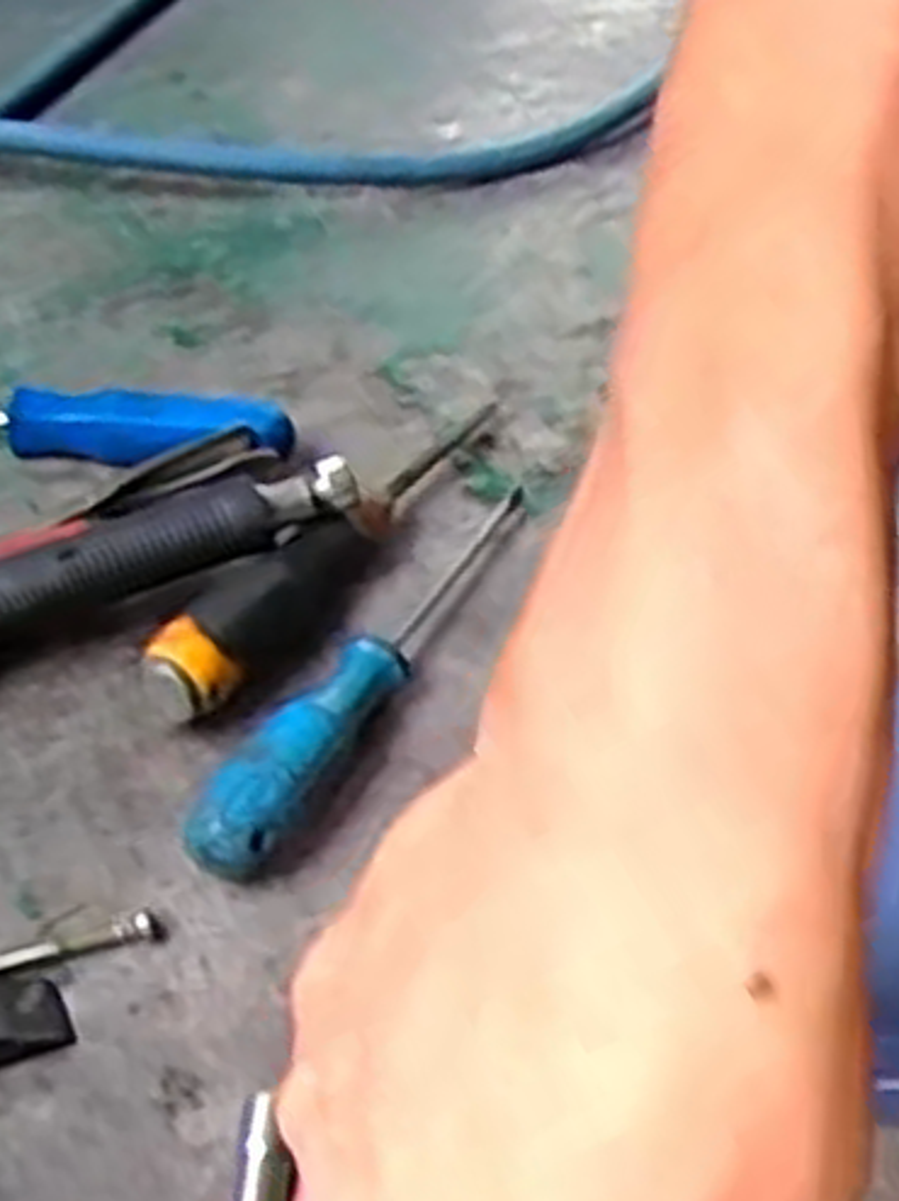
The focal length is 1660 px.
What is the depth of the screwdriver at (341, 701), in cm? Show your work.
Edge pixels: (521, 490), (199, 867)
Physical span across the view ≈ 15.8 cm
Span in pixels = sqrt((521 - 199)^2 + (867 - 490)^2) = 496 px
Distance = focal length * physical span / span in pixels = 1660 * 15.8 / 496 = 52.9 cm
